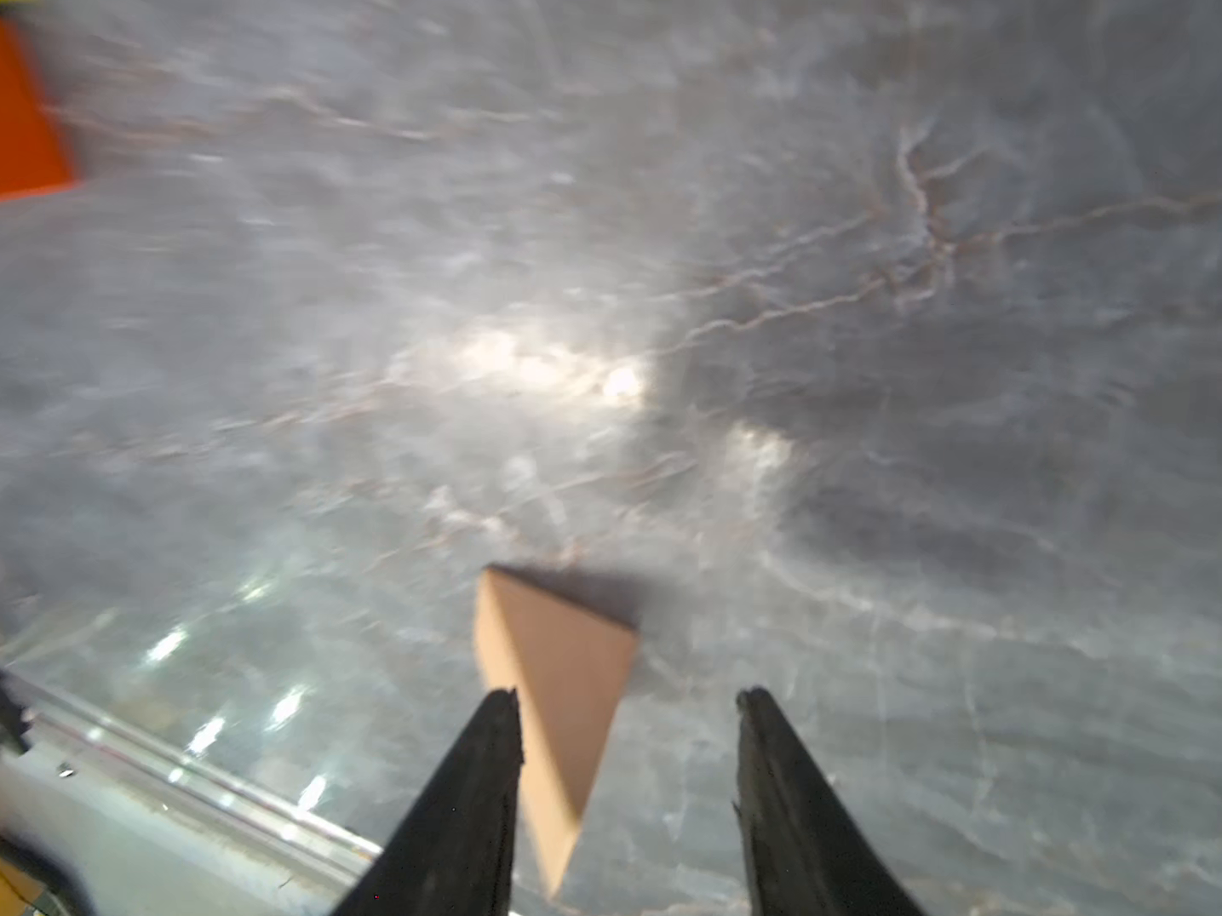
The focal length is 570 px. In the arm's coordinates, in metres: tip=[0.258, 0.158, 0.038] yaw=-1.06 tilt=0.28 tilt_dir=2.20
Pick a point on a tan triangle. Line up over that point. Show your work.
Tan triangle: pixel (552, 652)
Spot straight below the gripper: (668, 575)
Gap right in the image ≈ -0.023 m
Gap up in the image ≈ -0.017 m
Image right, in the arm's axes = (cos(yaw), sin(yaw)) = (cos(-1.06), sin(-1.06)) = (0.489, -0.872)
Image up, in the arm's axes = (-sin(yaw), cos(yaw)) = (0.872, 0.489)
Move = gap right * image right + gap up * image up = -0.023 * (0.489, -0.872) + (-0.017) * (0.872, 0.489) = (-0.026, 0.012) m
Target = tip + move = (0.258, 0.158) + (-0.026, 0.012) = (0.232, 0.170) m
Distance to move = sqrt((-0.026)^2 + 0.012^2) = 0.029 m
Already lined up (within 0.02 m)? 0.029 >= 0.02, so no
